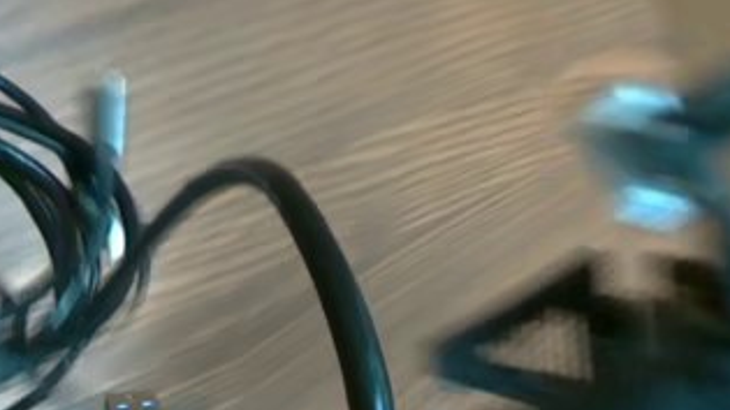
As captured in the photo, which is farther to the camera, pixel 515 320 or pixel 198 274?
pixel 198 274

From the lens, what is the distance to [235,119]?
1.500 ft

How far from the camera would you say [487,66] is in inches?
24.65

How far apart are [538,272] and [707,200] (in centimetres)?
43.7

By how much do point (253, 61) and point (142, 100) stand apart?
81 millimetres

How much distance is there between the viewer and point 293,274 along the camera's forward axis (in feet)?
1.536

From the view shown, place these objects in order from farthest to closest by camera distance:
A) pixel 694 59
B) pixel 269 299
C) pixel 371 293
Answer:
pixel 694 59 → pixel 371 293 → pixel 269 299

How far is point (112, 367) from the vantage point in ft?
1.268

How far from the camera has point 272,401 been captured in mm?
445

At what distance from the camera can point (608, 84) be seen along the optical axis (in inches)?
29.60

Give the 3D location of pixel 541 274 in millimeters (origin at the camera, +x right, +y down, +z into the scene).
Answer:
(150, 59, 634)

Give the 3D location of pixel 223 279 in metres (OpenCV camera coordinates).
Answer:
(-0.081, 0.043, 0.436)

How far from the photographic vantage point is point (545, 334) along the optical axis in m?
0.288

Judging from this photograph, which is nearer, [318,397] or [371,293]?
[318,397]

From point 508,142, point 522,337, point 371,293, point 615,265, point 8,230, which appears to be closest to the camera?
point 522,337

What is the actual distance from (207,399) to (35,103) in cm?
18.0

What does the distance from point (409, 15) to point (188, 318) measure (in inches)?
11.37

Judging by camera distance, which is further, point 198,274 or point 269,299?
point 269,299

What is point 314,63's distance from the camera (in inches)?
19.87

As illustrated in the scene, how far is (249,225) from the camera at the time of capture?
17.84 inches

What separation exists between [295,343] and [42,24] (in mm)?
226

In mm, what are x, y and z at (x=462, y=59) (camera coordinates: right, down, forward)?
(79, -117, 607)

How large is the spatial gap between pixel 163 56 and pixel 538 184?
349mm
